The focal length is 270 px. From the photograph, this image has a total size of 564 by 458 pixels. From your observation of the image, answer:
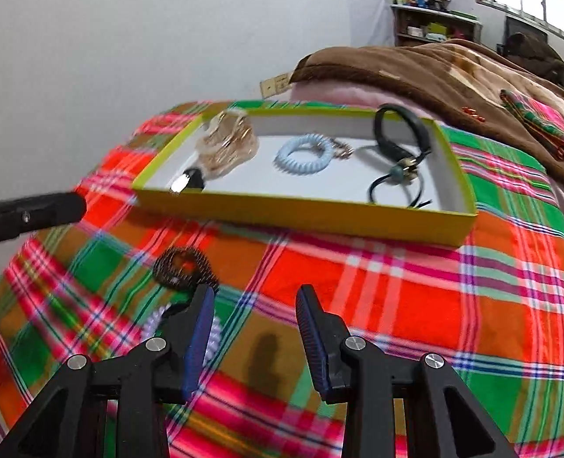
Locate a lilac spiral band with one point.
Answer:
[158,319]

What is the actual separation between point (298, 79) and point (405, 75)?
8.88 inches

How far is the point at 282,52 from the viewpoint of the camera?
3.628ft

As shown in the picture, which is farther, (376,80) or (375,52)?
(375,52)

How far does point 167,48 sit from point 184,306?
0.975 metres

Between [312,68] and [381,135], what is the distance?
12.86 inches

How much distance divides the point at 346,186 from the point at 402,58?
1.555 feet

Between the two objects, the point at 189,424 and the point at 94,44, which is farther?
the point at 94,44

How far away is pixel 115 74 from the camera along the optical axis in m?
0.666

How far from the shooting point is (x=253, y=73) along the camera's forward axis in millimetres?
1065

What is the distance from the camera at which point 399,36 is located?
5.471 feet

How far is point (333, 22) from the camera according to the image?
121.0 centimetres

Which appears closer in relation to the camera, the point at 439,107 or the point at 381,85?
the point at 439,107

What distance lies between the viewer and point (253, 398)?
0.395 feet

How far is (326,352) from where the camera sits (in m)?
0.079

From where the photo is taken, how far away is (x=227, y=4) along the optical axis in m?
0.795

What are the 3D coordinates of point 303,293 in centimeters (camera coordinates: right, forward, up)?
(0.9, 11.5, -2.8)

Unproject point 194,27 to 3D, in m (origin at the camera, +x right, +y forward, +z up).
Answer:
(-0.308, 0.767, 0.762)
